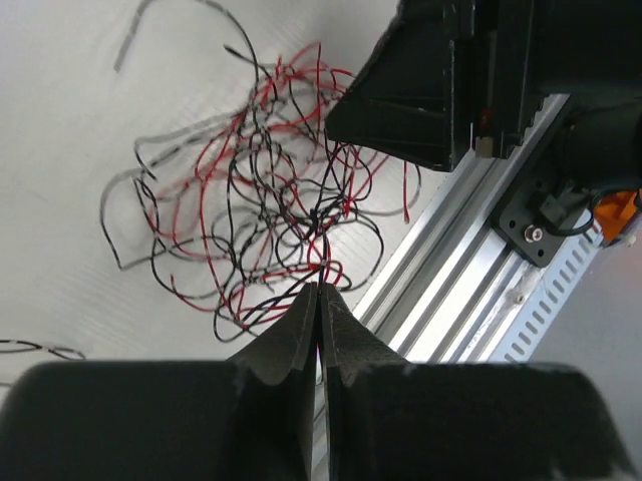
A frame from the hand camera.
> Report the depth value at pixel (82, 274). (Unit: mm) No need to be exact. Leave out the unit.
231
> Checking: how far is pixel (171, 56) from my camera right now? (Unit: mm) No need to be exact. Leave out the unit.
227
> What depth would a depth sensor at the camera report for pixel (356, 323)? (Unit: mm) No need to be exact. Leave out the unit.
102
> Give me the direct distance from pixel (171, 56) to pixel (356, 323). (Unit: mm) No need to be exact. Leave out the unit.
202
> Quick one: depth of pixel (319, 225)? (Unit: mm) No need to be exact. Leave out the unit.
266
